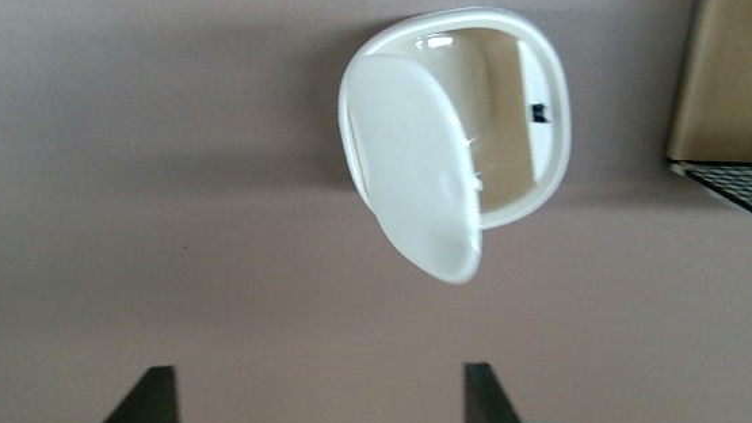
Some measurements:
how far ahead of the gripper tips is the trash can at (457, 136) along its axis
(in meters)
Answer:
0.121 meters
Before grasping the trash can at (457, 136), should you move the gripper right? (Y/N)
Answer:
Y
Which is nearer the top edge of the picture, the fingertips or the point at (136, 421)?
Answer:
the fingertips
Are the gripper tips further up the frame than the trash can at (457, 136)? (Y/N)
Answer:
N
